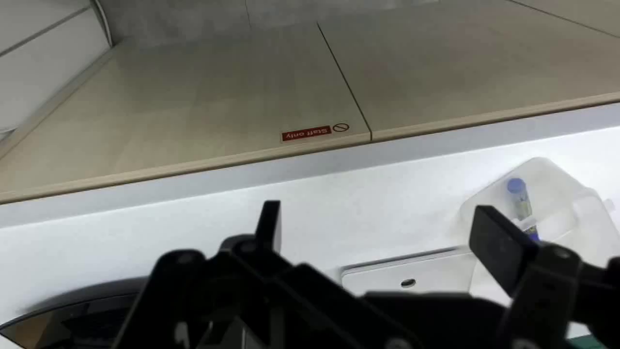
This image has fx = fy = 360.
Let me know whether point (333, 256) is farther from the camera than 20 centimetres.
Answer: Yep
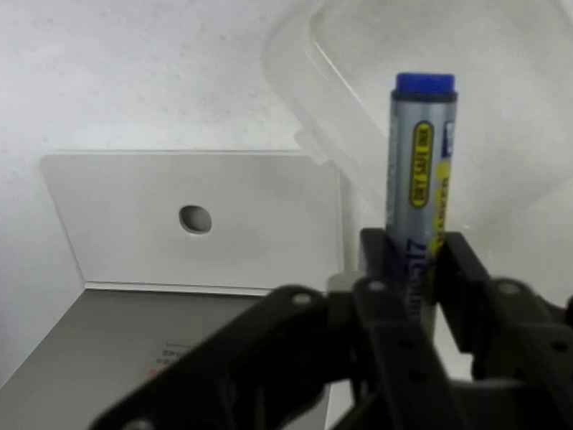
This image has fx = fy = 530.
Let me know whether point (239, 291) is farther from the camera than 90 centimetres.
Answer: Nope
